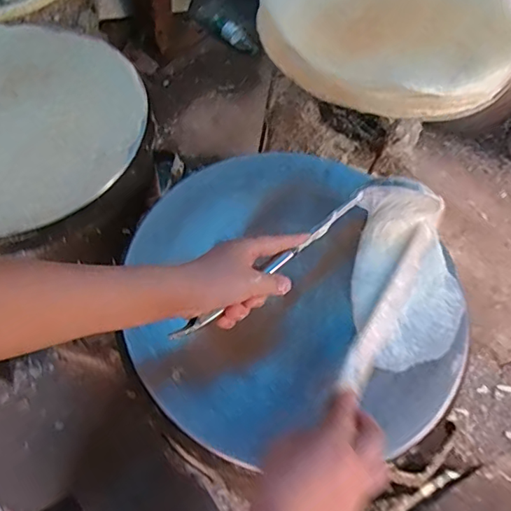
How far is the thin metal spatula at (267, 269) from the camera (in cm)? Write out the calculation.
Opposite edges: (177, 338), (363, 197)
Actual size ≈ 22.8 cm
Apparent size = √((363 − 177)² + (338 − 197)²) = 233 px
Focal length ≈ 510 px
Distance = focal length × actual size / apparent size = 510 × 22.8 / 233 = 49.9 cm
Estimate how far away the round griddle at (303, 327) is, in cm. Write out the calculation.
Opposite edges: (120, 334), (468, 332)
Actual size ≈ 39.1 cm
Apparent size = √((468 − 120)² + (334 − 332)²) = 348 px
Distance = focal length × actual size / apparent size = 510 × 39.1 / 348 = 57.3 cm
